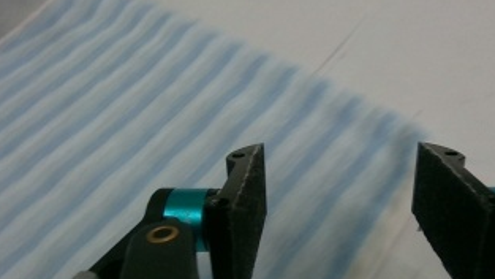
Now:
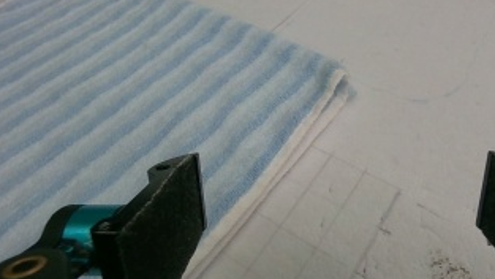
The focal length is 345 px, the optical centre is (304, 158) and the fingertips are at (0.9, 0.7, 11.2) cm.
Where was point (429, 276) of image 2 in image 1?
out of view
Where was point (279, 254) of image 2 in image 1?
out of view
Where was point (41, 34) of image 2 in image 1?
[43, 82]
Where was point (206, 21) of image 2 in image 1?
[238, 61]
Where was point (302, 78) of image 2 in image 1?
[371, 147]
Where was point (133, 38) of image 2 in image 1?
[148, 88]
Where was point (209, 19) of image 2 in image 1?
[242, 59]
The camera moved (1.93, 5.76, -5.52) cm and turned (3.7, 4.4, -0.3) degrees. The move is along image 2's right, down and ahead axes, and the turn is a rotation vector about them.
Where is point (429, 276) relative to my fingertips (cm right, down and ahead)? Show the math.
Match in image 1: out of view, so can't triangulate
Estimated depth: about 14.5 cm
Right of the camera = (x - centre x) * depth / focal length = (429 - 304) * 14.5 / 345 = 5.3 cm
Down from the camera = (y - centre y) * depth / focal length = (276 - 158) * 14.5 / 345 = 5.0 cm
From the fingertips = (right, down, depth) - fingertips = (5.3, 5.0, 14.5) - (0.9, 0.7, 11.2) = (4.4, 4.3, 3.3) cm
Would closing now pinch that exact spot? no
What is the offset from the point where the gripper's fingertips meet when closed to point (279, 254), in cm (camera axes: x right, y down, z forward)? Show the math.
Match in image 1: out of view, so can't triangulate
Estimated depth: about 15.1 cm
Right of the camera = (x - centre x) * depth / focal length = (279 - 304) * 15.1 / 345 = -1.1 cm
Down from the camera = (y - centre y) * depth / focal length = (254 - 158) * 15.1 / 345 = 4.2 cm
From the fingertips = (right, down, depth) - fingertips = (-1.1, 4.2, 15.1) - (0.9, 0.7, 11.2) = (-2.0, 3.5, 3.9) cm
Would closing now pinch that exact spot? no
